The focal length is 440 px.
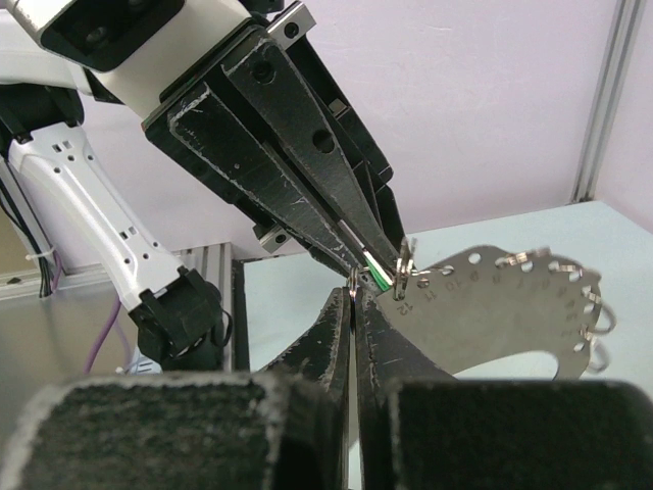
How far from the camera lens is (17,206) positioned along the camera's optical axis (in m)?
0.698

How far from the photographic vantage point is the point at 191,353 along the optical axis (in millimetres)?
506

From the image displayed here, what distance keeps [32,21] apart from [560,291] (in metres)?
0.184

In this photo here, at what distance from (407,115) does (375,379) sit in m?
0.734

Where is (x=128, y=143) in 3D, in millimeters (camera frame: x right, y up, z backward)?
(-308, 158, -703)

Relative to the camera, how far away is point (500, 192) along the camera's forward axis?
2.853ft

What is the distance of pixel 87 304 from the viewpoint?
713 mm

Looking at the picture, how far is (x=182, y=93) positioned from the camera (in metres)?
0.165

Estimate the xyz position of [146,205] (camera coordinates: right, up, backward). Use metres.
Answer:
(-0.303, 0.066, -0.763)

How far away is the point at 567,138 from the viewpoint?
2.713ft

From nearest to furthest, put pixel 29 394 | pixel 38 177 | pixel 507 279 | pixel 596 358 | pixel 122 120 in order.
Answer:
1. pixel 507 279
2. pixel 38 177
3. pixel 596 358
4. pixel 29 394
5. pixel 122 120

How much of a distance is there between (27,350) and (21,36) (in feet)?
1.523

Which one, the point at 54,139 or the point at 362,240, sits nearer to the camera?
the point at 362,240

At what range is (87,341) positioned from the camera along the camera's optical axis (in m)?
0.643

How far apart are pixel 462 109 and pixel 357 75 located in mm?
203

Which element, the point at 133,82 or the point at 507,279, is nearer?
the point at 507,279

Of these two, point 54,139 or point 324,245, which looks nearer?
point 324,245

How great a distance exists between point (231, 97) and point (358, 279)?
8.4cm

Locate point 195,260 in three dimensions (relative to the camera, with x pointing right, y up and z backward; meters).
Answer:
(-0.228, -0.028, -0.786)

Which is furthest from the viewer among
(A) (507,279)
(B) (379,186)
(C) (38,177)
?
(C) (38,177)

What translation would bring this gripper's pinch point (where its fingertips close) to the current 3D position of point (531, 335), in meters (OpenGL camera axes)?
(0.064, -0.015, -0.004)

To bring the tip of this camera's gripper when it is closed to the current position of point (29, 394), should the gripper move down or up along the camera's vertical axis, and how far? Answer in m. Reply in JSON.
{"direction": "down", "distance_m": 0.169}

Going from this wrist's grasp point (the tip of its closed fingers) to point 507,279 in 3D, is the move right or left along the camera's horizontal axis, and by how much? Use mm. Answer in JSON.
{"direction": "right", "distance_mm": 53}

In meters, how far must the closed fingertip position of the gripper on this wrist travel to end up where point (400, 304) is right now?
0.024

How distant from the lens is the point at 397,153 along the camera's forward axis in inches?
30.95

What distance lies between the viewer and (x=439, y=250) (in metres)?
0.745

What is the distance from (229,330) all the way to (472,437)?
1.946 feet
